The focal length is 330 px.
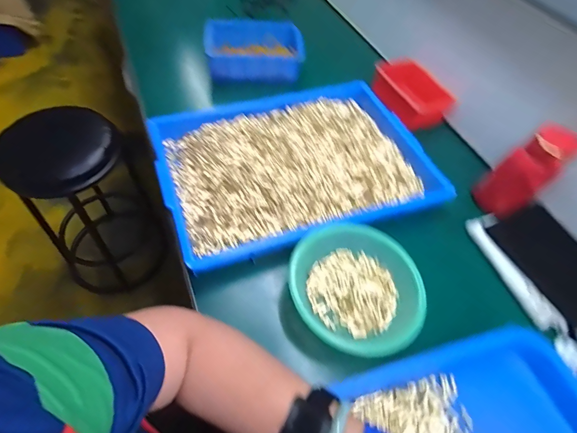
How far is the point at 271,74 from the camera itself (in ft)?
2.31

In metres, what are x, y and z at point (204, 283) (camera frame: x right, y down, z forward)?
(-0.114, 0.090, 0.435)

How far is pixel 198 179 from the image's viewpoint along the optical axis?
51.1 centimetres

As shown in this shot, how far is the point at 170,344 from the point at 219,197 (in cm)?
24.0

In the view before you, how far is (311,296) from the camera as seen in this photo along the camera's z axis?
440mm

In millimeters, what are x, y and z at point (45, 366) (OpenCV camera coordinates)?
(-142, 87, 177)

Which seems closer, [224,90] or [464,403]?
[464,403]

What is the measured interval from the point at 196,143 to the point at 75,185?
417mm

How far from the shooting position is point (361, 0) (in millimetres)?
1710

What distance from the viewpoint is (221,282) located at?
1.460ft

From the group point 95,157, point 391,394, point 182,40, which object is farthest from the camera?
point 182,40

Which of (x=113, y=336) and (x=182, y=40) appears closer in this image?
(x=113, y=336)

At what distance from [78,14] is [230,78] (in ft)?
6.78

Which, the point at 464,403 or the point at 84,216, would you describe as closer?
the point at 464,403

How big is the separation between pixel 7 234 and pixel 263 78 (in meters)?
1.47

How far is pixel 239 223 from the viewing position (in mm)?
471

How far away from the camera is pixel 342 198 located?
517 millimetres

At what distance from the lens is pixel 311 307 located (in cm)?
43.4

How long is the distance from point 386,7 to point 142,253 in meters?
1.68

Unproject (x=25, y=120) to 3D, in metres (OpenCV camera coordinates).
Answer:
(-0.699, -0.254, 0.805)

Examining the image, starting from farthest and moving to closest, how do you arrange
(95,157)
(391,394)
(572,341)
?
(95,157), (572,341), (391,394)

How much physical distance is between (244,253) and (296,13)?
0.80 meters

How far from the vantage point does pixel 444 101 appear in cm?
66.6
